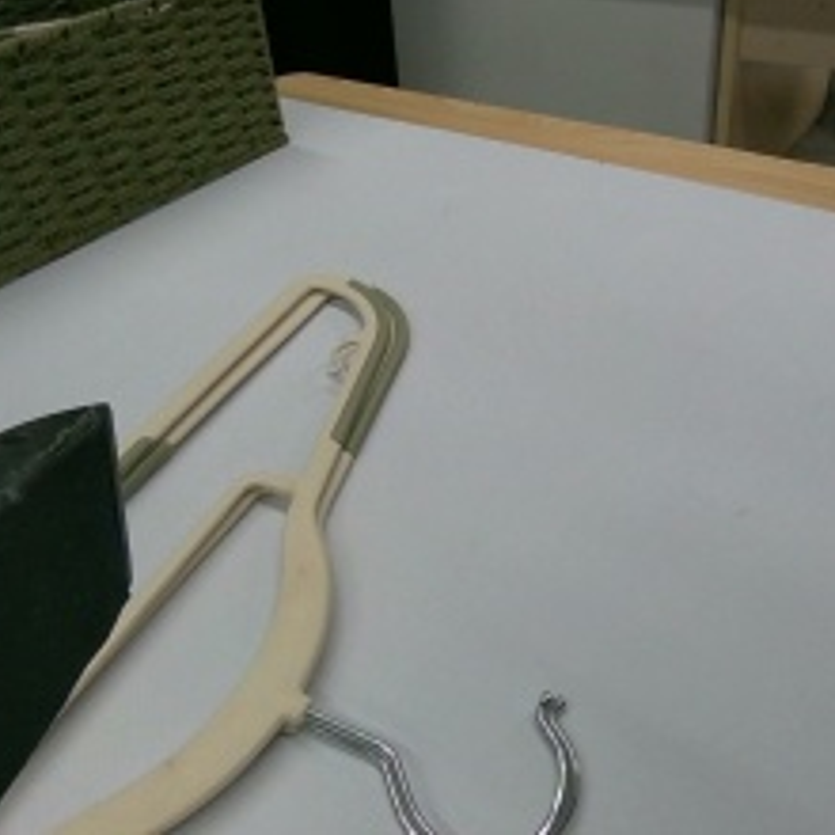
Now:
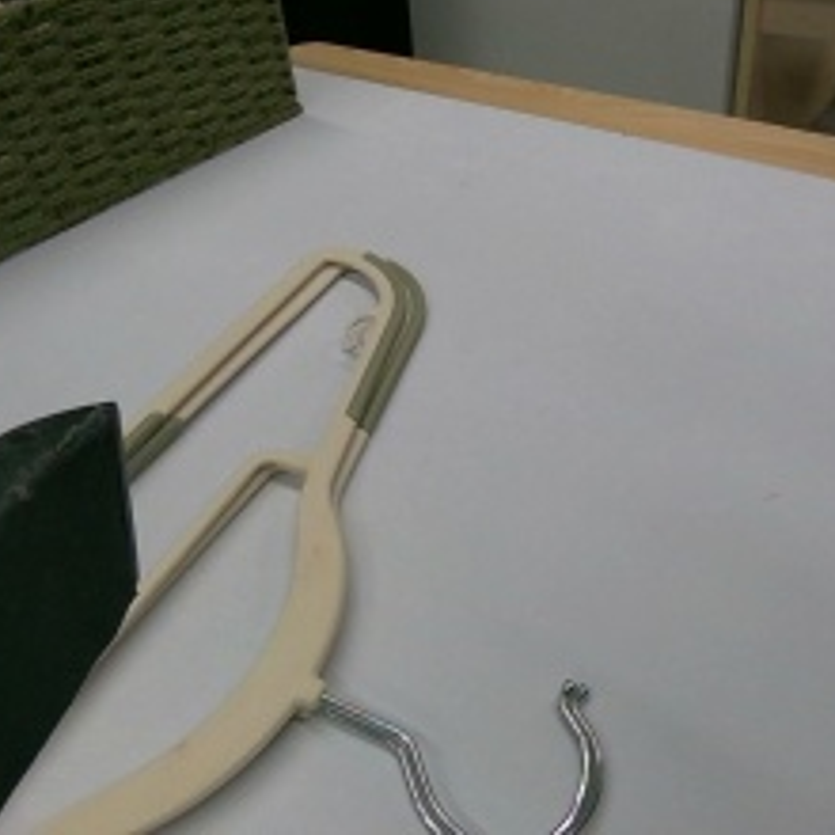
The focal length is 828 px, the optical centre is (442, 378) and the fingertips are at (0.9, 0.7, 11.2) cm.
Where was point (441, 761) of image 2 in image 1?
[423, 772]
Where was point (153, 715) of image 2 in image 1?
[142, 733]
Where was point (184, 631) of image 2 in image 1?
[172, 651]
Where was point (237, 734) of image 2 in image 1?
[224, 749]
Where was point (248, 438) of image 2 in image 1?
[236, 461]
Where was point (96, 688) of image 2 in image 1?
[85, 707]
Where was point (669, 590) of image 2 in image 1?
[645, 604]
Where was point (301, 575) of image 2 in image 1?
[287, 594]
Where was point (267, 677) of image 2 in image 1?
[254, 694]
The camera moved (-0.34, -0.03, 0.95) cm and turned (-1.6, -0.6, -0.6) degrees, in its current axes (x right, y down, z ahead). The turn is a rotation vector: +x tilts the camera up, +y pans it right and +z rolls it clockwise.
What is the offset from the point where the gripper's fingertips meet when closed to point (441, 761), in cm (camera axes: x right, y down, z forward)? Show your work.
In image 1: (423, 772)
Lens distortion: small
Without the rotation = (423, 772) rotated by (1.6, 0.6, 0.6) degrees = (428, 744)
Parallax in y = 744 − 761 = -17 px
Pixels from centre = 744 − 378 = 366 px
Depth = (focal length × move down − pixels from centre × move ahead) / parallax = (828 × (-0.03) − 366 × 0.95) / (-17) = (-24.84 − 347.7) / (-17) = -372.54 / (-17) = 21.9 cm
Right of the camera = (x − centre x) × depth / focal length = (441 − 442) × 21.9 / 828 = 0.0 cm
Down from the camera = (y − centre y) × depth / focal length = (761 − 378) × 21.9 / 828 = 10.1 cm
From the fingertips = (right, down, depth) − fingertips = (0.0, 10.1, 21.9) − (0.9, 0.7, 11.2) = (-0.9, 9.4, 10.7) cm
If I closed now, would that point be between the fingertips? no
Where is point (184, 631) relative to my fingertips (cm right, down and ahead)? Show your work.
In image 1: (172, 651)
Lens distortion: small
Without the rotation = (172, 651) rotated by (1.6, 0.6, 0.6) degrees = (181, 622)
Parallax in y = 622 − 631 = -9 px, too small to triangulate
Depth by eye ≈ 25.5 cm
Right of the camera = (x − centre x) × depth / focal length = (184 − 442) × 25.5 / 828 = -7.9 cm
Down from the camera = (y − centre y) × depth / focal length = (631 − 378) × 25.5 / 828 = 7.8 cm
From the fingertips = (right, down, depth) − fingertips = (-7.9, 7.8, 25.5) − (0.9, 0.7, 11.2) = (-8.8, 7.1, 14.3) cm
If I closed now, would that point be between the fingertips? no
